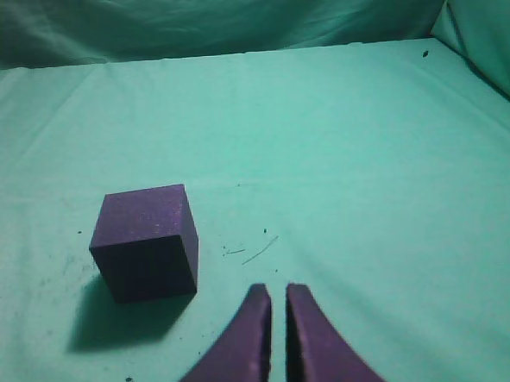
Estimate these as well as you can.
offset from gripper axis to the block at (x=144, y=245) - left: 3.1 in and down: 2.6 in
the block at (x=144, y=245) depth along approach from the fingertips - 5.0 in
